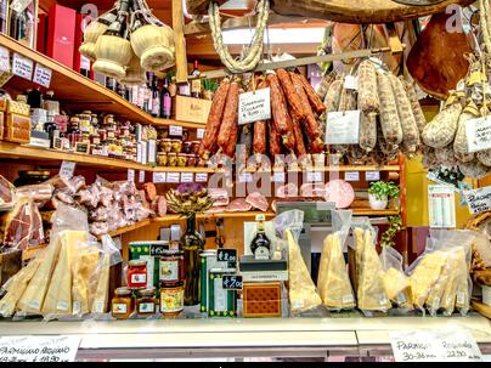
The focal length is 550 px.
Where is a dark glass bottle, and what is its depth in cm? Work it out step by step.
Pixel: (192, 261)
Opposite edges: (191, 214), (192, 304)
Apparent size = √((192 - 191)² + (304 - 214)²) = 90 px
True size ≈ 30.5 cm
Depth = focal length × true size / apparent size = 550 × 30.5 / 90 = 186.4 cm
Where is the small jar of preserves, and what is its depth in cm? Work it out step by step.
Pixel: (171, 299)
Opposite edges: (169, 316), (174, 284)
Apparent size = √((174 - 169)² + (316 - 284)²) = 32 px
True size ≈ 10.0 cm
Depth = focal length × true size / apparent size = 550 × 10.0 / 32 = 171.9 cm
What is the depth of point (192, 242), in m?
1.891
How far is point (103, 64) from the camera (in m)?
1.897
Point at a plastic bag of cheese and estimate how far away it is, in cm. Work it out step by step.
Pixel: (336, 265)
Opposite edges: (334, 309), (338, 210)
Apparent size = √((338 - 334)² + (309 - 210)²) = 99 px
True size ≈ 31.5 cm
Depth = focal length × true size / apparent size = 550 × 31.5 / 99 = 175.0 cm
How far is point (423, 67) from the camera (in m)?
2.238
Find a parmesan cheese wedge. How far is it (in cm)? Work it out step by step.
Pixel: (40, 281)
Opposite edges: (26, 312), (58, 236)
Apparent size = √((58 - 26)² + (312 - 236)²) = 82 px
True size ≈ 25.9 cm
Depth = focal length × true size / apparent size = 550 × 25.9 / 82 = 173.7 cm
